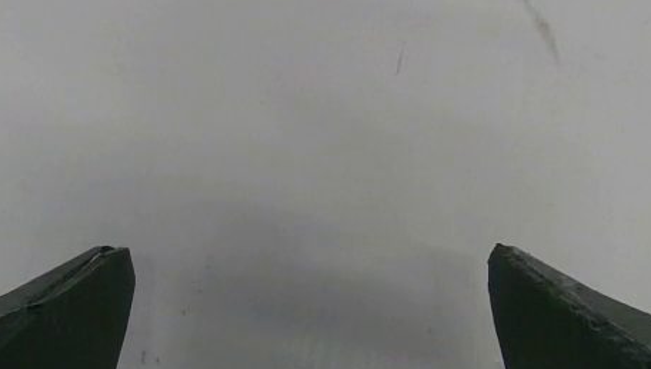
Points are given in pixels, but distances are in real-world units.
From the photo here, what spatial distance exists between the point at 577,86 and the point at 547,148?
0.023 m

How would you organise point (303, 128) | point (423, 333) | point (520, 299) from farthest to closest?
point (303, 128), point (423, 333), point (520, 299)

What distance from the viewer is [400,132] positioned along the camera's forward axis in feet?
0.623

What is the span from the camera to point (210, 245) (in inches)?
7.15

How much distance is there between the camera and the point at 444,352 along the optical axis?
170mm

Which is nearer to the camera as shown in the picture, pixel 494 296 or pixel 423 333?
pixel 494 296

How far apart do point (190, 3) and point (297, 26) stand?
0.038m

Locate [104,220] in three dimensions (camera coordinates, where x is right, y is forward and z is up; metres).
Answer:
(-0.067, 0.185, -0.011)

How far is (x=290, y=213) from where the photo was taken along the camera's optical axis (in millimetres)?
183

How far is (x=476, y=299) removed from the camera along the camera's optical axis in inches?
6.83

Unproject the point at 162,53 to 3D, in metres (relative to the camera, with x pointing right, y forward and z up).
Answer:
(-0.054, 0.202, 0.043)

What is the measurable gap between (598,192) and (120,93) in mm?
150

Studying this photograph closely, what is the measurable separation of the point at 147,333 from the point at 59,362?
68 millimetres

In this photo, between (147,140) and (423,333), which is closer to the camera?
(423,333)

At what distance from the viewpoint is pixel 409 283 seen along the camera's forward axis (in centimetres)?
17.6

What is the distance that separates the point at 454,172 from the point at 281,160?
52mm

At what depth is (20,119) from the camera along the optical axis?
197mm

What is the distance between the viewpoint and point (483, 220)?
180 millimetres

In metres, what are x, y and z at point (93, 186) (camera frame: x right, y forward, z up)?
(-0.071, 0.189, -0.001)

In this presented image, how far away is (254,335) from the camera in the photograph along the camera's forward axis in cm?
17.3

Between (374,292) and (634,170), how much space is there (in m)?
0.085

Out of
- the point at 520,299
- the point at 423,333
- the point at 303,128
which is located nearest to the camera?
the point at 520,299
